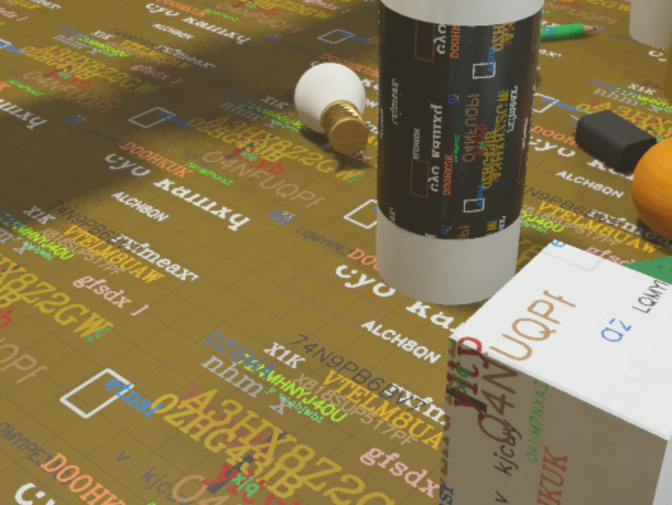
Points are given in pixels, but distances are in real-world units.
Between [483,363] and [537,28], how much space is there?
0.650 feet

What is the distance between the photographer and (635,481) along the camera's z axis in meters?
0.261

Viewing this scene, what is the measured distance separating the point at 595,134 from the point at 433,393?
0.248 m

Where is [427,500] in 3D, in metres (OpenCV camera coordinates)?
(0.037, 0.099, 0.382)

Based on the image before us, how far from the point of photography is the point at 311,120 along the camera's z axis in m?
0.616

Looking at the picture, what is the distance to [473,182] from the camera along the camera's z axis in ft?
1.454

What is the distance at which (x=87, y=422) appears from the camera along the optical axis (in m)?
0.423

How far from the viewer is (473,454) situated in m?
0.301

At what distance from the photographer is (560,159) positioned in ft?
1.991

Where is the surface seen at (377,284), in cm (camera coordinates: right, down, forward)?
(2.2, 1.7, 50.0)

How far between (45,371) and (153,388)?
53 millimetres

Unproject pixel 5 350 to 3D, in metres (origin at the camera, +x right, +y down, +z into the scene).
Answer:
(-0.155, 0.046, 0.463)

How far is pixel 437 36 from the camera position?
0.404 m

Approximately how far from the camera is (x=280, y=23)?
0.804 meters

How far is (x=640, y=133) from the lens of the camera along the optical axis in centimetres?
58.9
